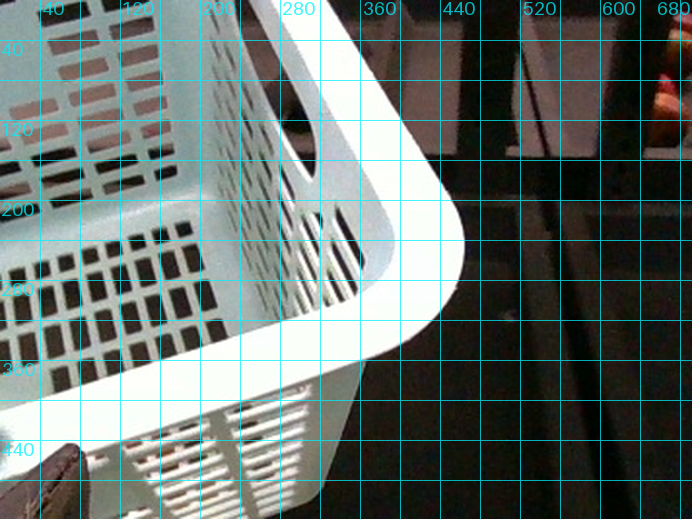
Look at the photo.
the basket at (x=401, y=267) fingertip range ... 3.7 inches
